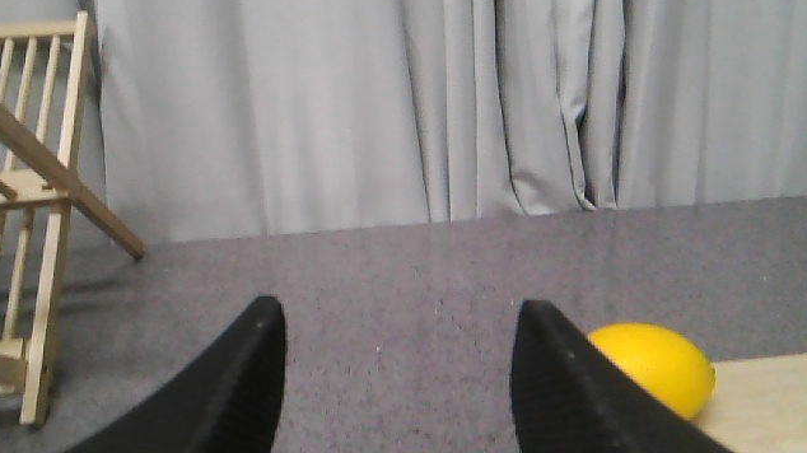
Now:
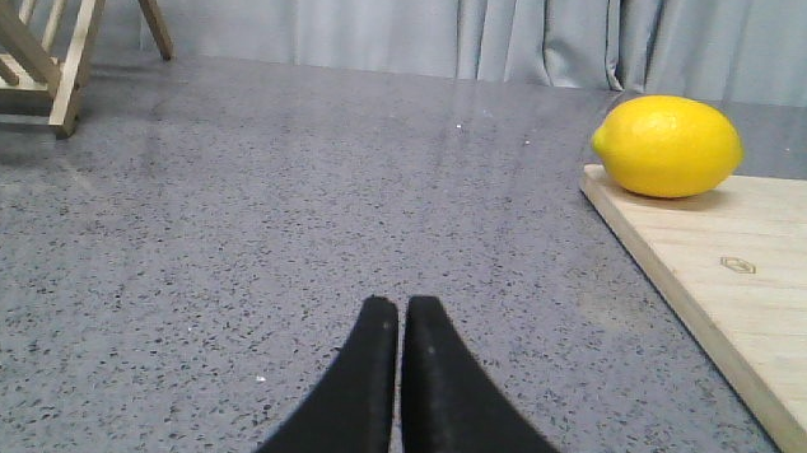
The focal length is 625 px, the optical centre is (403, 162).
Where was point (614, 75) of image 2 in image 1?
[584, 198]
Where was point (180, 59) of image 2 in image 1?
[151, 254]
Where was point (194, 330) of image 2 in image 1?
out of view
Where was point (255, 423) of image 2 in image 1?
out of view
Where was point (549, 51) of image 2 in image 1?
[517, 181]
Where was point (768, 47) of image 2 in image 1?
[730, 144]
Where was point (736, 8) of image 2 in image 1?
[692, 113]
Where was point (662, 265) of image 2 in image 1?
out of view
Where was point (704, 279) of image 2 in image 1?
out of view
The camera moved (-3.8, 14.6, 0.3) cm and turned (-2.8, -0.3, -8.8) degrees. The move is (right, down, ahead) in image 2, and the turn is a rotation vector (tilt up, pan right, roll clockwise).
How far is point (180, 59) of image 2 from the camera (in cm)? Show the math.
In image 1: (151, 254)
Lens distortion: small
With the camera's turn undone = (151, 254) rotated by (2.8, 0.3, 8.8) degrees = (147, 184)
Shift in y = 184 - 59 = 125 px
Pixels from centre = 184 - 162 = 22 px
Depth = (focal length * move down - pixels from centre * move ahead) / shift = (625 * 14.6 - 22 * 0.3) / 125 = (9125 - 6.6) / 125 = 9118.4 / 125 = 72.9 cm
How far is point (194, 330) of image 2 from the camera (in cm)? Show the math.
In image 1: out of view, so can't triangulate
Depth: about 26.9 cm
